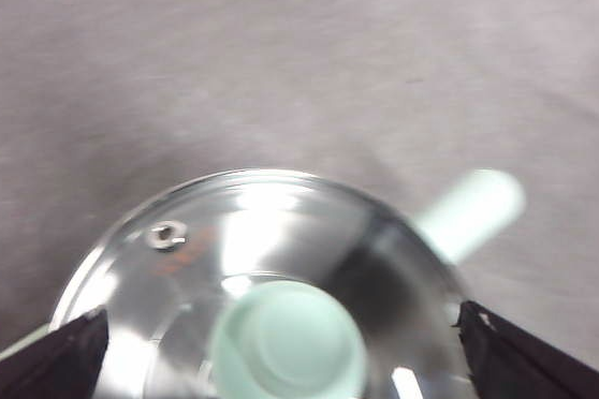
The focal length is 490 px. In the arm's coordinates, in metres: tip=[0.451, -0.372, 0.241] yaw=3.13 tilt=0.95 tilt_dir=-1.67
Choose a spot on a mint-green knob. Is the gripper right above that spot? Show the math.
Mint-green knob: at (288, 346)
Where the gripper would land: (283, 338)
Offset right in the image ≈ 0.001 m
Offset up in the image ≈ -0.002 m
Image right, in the arm's axes = (cos(yaw), sin(yaw)) = (cos(3.13), sin(3.13)) = (-1.000, 0.012)
Image up, in the arm's axes = (-sin(yaw), cos(yaw)) = (-0.012, -1.000)
Move = offset right * image right + offset up * image up = 0.001 * (-1.000, 0.012) + (-0.002) * (-0.012, -1.000) = (-0.001, 0.002) m
New position = tip + move = (0.451, -0.372) + (-0.001, 0.002) = (0.450, -0.370) m
Distance to move = sqrt((-0.001)^2 + 0.002^2) = 0.002 m
Lined up (within 0.02 m)? 0.002 < 0.02, so yes
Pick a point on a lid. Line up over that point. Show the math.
Lid: at (282, 255)
Where the gripper would land: (283, 338)
Offset right in the image ≈ 0.005 m
Offset up in the image ≈ 0.055 m
Image right, in the arm's axes = (cos(yaw), sin(yaw)) = (cos(3.13), sin(3.13)) = (-1.000, 0.012)
Image up, in the arm's axes = (-sin(yaw), cos(yaw)) = (-0.012, -1.000)
Move = offset right * image right + offset up * image up = 0.005 * (-1.000, 0.012) + 0.055 * (-0.012, -1.000) = (-0.006, -0.055) m
New position = tip + move = (0.451, -0.372) + (-0.006, -0.055) = (0.445, -0.427) m
Distance to move = sqrt((-0.006)^2 + (-0.055)^2) = 0.055 m
Already lined up (within 0.02 m)? 0.055 >= 0.02, so no
